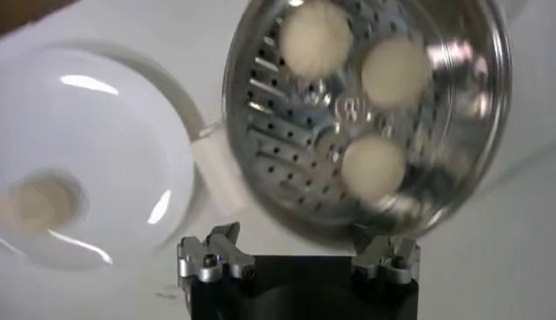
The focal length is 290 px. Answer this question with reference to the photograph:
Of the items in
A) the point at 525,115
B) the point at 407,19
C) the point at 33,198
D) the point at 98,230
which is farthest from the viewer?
the point at 525,115

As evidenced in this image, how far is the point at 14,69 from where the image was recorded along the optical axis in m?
0.370

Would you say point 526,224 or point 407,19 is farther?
point 526,224

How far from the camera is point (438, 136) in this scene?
0.364 metres

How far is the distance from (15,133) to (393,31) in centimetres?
51.9

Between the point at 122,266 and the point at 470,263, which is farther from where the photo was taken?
the point at 470,263

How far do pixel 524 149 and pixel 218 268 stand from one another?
2.305 feet

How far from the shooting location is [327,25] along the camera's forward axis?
0.264 meters

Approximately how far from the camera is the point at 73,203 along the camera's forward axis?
0.421m

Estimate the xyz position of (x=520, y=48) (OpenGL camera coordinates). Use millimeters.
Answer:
(454, 214, -535)

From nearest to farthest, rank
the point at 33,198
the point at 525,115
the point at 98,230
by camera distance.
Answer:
the point at 33,198 → the point at 98,230 → the point at 525,115

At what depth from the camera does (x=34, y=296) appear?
0.441m

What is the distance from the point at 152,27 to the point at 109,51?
6.9 centimetres

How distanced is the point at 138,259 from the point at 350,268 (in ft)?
1.371

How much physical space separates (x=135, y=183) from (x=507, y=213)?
0.720 meters

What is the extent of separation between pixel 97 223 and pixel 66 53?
249 millimetres

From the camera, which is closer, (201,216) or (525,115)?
(201,216)

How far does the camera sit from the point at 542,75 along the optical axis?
559mm

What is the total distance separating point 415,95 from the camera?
0.309 metres

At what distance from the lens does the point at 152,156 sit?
0.432 meters

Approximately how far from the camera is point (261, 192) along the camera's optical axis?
0.261m

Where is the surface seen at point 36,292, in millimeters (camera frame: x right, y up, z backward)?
(-382, -205, -441)

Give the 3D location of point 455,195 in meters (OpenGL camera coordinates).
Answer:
(0.189, -0.037, -0.306)
